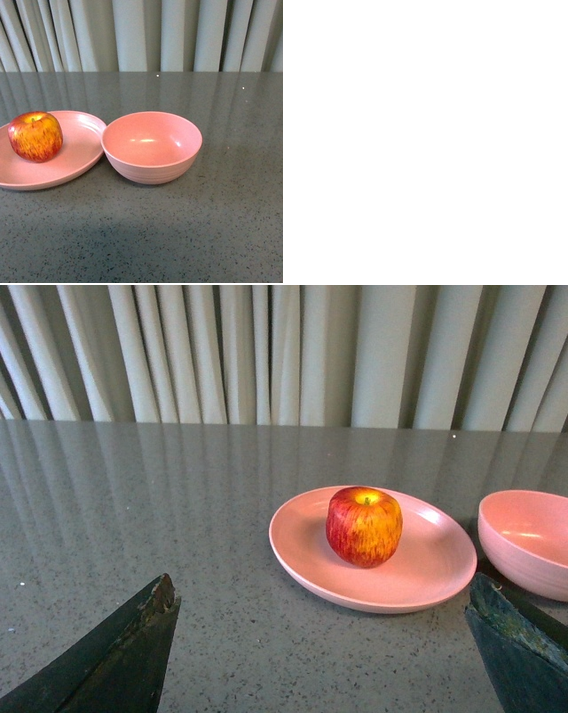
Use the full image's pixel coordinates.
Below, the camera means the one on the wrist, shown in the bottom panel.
Left of the end effector or right of it, where's the plate at pixel (426,566)? Tell me briefly.
Relative to my fingers, the plate at pixel (426,566) is on my right.
Along the viewing direction, how far away is the apple at pixel (364,526)? Tell me briefly.
Looking through the camera, the apple at pixel (364,526) is about 0.295 metres away.
Does the apple at pixel (364,526) sit on the left-hand side of the gripper in this picture? Write 1 for yes and 0 for no.
0
